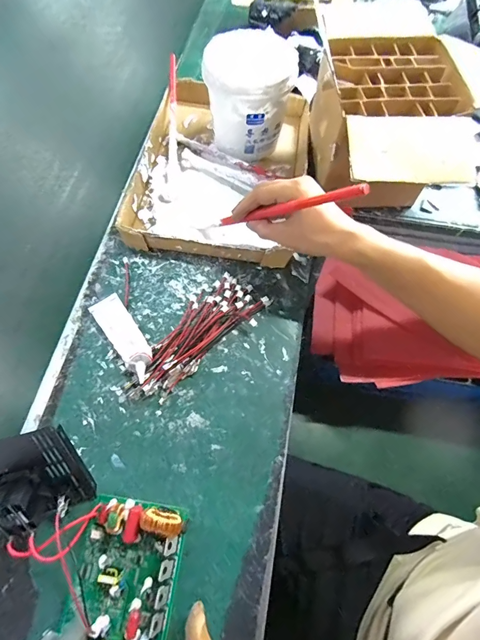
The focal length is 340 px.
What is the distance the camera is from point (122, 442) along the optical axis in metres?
0.373

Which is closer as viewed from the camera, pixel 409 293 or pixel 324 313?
pixel 409 293

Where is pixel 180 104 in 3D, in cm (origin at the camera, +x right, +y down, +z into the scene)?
(-9.7, -35.0, 55.9)

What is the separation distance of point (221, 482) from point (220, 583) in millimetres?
87

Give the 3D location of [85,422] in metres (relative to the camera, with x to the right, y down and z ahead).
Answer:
(-0.170, 0.113, 0.380)

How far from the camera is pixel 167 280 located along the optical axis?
45.0cm

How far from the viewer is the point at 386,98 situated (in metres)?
0.383

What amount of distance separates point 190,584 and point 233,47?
624mm

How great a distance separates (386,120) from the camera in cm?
38.0

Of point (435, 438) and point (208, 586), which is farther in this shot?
point (435, 438)

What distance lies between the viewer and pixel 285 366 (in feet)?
1.336

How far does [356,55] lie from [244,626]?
25.10 inches

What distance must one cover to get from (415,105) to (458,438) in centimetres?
96.7

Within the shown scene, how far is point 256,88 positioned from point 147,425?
0.427m

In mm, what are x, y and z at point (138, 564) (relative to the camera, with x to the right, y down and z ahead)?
(-96, 232, 326)

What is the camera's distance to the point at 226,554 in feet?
1.099

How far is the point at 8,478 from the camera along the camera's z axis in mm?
301

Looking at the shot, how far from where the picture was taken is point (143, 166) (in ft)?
1.617

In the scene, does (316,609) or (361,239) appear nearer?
(361,239)

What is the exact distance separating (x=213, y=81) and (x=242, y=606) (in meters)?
0.584

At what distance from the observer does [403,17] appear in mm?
488

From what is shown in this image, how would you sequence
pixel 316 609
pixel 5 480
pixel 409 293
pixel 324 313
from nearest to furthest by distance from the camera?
pixel 5 480 < pixel 409 293 < pixel 316 609 < pixel 324 313

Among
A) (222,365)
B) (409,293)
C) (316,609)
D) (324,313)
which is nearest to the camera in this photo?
(409,293)
